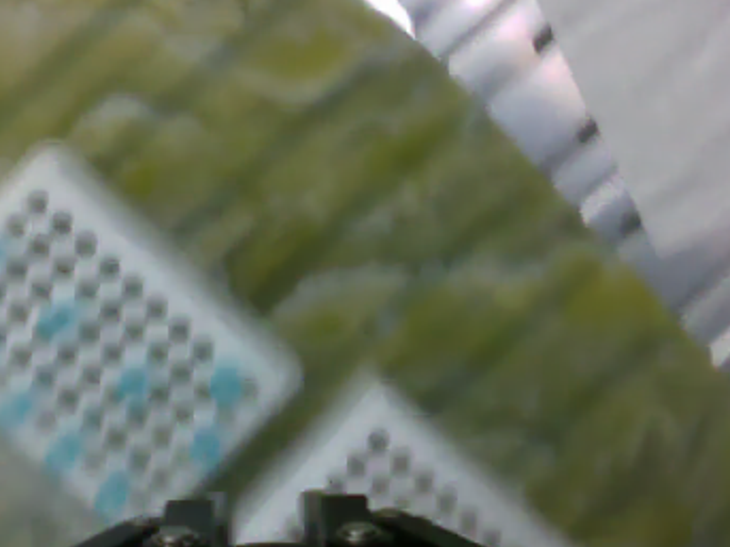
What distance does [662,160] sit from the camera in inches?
15.70

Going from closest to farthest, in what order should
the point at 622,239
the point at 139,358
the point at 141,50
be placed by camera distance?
1. the point at 139,358
2. the point at 141,50
3. the point at 622,239

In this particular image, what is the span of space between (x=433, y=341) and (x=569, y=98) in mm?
111

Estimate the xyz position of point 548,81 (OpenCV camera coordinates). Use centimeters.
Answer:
(7.2, -7.6, 38.8)

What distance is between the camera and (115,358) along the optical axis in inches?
13.27

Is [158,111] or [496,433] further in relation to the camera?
[496,433]

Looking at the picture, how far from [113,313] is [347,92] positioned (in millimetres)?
127

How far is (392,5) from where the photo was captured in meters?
0.376

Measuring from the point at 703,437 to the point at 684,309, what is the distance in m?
0.054

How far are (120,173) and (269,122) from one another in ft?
0.204

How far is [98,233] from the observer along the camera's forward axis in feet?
1.085

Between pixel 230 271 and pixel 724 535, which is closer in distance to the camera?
pixel 230 271

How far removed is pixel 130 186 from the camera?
0.372m

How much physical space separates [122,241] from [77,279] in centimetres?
2.1

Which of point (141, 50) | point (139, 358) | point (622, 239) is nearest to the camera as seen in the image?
point (139, 358)

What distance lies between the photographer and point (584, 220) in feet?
1.302

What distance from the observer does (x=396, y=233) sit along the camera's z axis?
38.8cm

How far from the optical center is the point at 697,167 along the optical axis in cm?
40.1

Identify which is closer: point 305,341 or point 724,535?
point 305,341

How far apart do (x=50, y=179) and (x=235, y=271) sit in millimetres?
86

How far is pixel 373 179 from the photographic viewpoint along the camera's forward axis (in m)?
0.384

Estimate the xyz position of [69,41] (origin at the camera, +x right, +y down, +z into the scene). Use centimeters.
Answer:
(-11.4, -9.0, 36.2)

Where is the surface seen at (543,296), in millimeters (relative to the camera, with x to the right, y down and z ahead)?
(72, 9, 399)
